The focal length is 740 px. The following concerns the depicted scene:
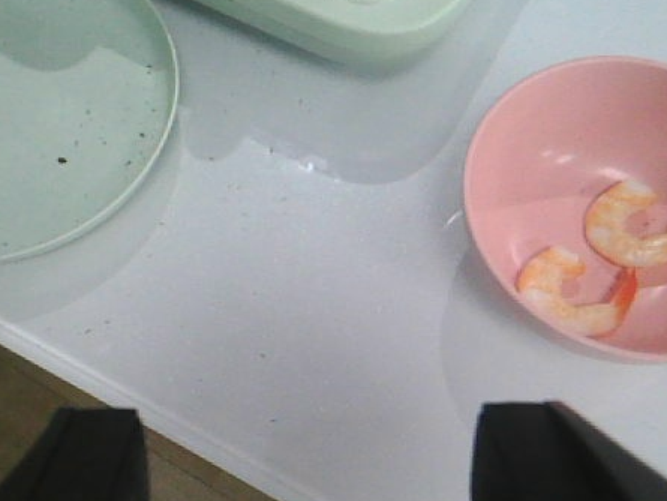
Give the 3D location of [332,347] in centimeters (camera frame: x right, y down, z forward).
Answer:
(-0.1, 4.4, 33.5)

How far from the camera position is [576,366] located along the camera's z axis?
1.101 ft

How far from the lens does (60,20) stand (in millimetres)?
397

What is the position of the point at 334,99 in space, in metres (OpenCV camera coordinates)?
(0.001, -0.079, 0.388)

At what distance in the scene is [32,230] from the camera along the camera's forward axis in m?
0.347

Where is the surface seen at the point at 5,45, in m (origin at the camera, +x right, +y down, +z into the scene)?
(-0.175, -0.109, 0.390)

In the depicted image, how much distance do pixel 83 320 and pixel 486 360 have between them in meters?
0.185

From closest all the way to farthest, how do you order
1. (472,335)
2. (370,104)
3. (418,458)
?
(418,458) < (472,335) < (370,104)

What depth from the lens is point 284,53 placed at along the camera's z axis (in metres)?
0.398

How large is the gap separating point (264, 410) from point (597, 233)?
171 millimetres

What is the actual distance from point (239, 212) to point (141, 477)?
255 mm

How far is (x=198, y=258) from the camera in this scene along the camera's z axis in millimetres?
349

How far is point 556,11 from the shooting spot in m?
0.415

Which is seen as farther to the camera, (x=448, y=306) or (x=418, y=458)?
(x=448, y=306)

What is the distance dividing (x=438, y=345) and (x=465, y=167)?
0.085m

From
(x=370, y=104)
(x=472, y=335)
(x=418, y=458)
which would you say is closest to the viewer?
(x=418, y=458)

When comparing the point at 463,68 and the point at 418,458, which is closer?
the point at 418,458

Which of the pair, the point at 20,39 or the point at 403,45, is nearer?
the point at 403,45

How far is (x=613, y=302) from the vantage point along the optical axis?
0.332 metres

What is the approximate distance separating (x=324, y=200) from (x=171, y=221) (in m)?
0.076

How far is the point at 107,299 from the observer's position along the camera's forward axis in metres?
0.340

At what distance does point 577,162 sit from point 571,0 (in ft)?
0.379

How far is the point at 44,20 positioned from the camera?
15.62 inches
